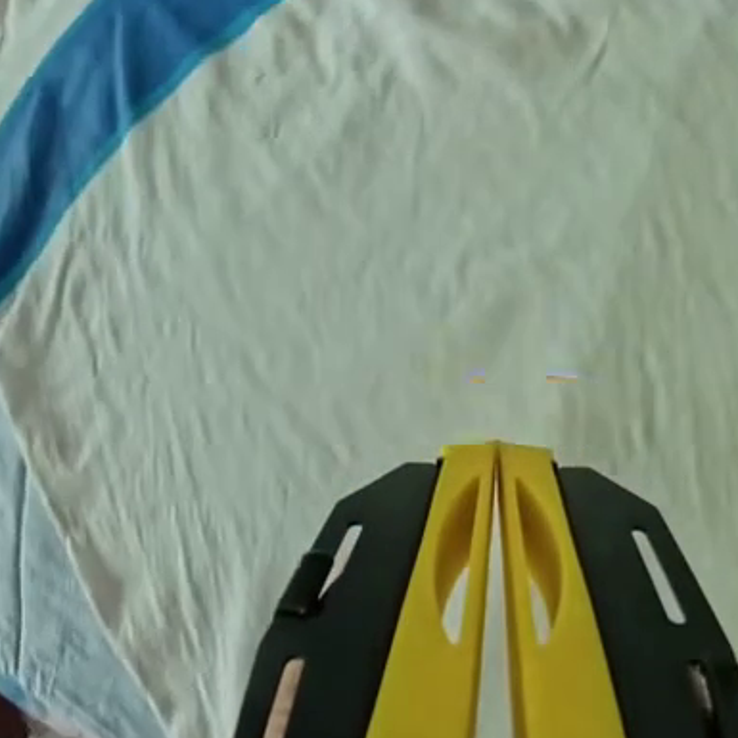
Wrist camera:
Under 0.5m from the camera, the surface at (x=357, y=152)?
yep
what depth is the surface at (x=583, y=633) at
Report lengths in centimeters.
6.8cm
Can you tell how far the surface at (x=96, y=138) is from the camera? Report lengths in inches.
14.1in
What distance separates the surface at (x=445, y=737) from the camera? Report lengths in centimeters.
5.7cm
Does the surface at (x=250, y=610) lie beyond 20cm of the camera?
yep
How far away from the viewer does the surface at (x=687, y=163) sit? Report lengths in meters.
0.228m
